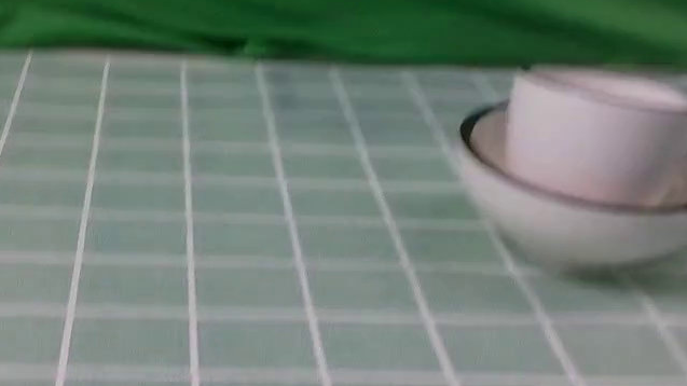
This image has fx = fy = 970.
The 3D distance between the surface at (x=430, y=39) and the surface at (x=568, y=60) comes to 98 millimetres.
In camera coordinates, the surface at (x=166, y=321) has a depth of 372 millimetres.
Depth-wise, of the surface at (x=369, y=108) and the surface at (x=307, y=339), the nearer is the surface at (x=307, y=339).
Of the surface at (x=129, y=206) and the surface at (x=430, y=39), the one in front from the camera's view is the surface at (x=129, y=206).
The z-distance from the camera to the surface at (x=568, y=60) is 680 millimetres.
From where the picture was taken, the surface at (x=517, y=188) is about 401 millimetres away.
